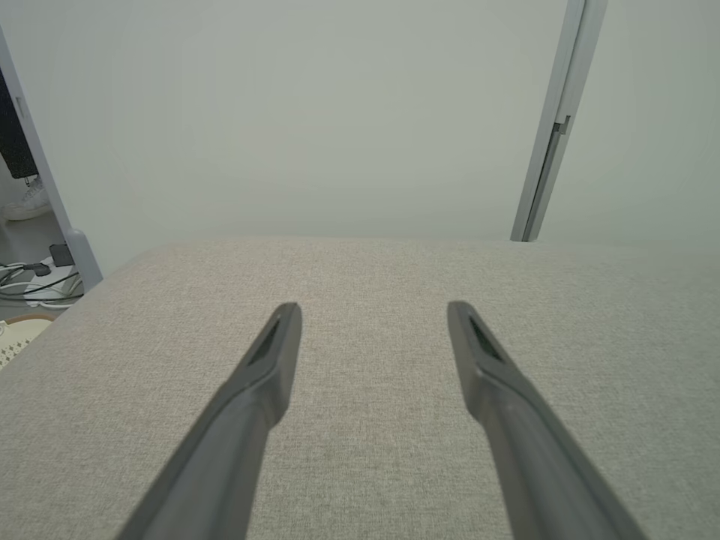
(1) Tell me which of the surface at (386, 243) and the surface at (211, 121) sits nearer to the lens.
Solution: the surface at (386, 243)
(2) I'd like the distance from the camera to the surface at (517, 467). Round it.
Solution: about 6 cm
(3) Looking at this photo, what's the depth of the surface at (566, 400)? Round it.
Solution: about 25 cm
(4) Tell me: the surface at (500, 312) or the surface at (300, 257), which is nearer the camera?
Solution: the surface at (500, 312)
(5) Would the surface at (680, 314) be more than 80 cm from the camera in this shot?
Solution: no
